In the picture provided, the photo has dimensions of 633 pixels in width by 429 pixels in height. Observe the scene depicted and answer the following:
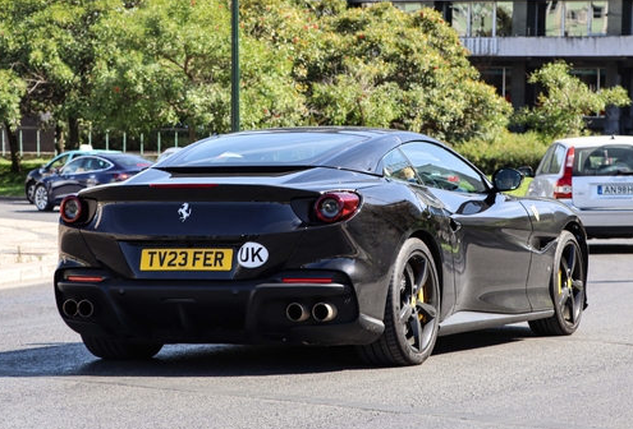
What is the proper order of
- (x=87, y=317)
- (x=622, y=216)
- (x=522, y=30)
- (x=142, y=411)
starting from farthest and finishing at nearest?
(x=522, y=30) > (x=622, y=216) > (x=87, y=317) > (x=142, y=411)

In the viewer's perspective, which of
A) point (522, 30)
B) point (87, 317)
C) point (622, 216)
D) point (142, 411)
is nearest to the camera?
point (142, 411)

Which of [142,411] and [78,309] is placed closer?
[142,411]

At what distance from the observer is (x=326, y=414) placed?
245 inches

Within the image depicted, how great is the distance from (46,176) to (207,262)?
26.9 metres

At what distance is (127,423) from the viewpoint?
5.99 m

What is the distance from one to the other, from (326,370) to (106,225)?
1.49 meters

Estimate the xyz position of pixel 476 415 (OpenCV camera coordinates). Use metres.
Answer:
(0.75, 0.94, 6.23)

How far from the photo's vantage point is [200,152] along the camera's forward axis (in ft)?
26.7

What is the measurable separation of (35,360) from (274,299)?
1.91 meters

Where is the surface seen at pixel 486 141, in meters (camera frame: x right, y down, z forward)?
(6.55, -2.83, 51.22)

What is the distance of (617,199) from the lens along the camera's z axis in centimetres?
1809

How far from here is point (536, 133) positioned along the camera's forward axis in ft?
188

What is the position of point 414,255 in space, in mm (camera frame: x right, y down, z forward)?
(568, 240, 7667)

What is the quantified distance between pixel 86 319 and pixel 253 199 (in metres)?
1.25

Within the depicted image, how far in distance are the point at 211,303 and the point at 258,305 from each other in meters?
0.26

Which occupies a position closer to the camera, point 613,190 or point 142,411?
point 142,411

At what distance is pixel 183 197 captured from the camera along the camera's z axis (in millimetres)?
7229

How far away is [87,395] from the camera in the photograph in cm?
680

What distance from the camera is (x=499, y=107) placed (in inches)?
2028

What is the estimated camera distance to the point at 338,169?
298 inches

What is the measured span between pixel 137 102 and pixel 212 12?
3794 millimetres

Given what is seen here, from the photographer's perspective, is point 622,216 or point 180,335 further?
point 622,216
